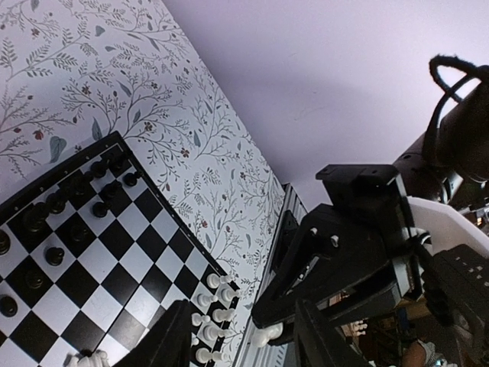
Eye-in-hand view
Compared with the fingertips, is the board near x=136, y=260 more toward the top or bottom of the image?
Top
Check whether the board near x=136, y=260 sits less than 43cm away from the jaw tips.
Yes
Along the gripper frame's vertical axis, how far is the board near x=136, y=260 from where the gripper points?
Down 9.2cm
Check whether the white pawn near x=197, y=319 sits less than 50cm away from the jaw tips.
Yes
